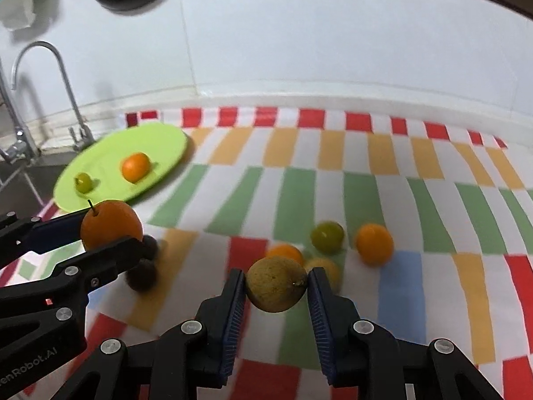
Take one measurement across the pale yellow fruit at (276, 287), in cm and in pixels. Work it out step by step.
Physical size ~ 2.5 cm
Edge pixels: (276, 256), (276, 312)
Size in the image = 312 - 256 = 56 px
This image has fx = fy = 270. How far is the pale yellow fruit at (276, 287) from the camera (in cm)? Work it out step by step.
Distance from the camera = focal length * physical size / size in the image = 270 * 2.5 / 56 = 12.1 cm
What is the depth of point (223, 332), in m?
0.078
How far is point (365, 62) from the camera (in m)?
0.371
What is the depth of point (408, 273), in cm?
20.9
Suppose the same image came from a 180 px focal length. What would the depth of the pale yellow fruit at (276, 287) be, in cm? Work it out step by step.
Distance from the camera = focal length * physical size / size in the image = 180 * 2.5 / 56 = 8.0 cm
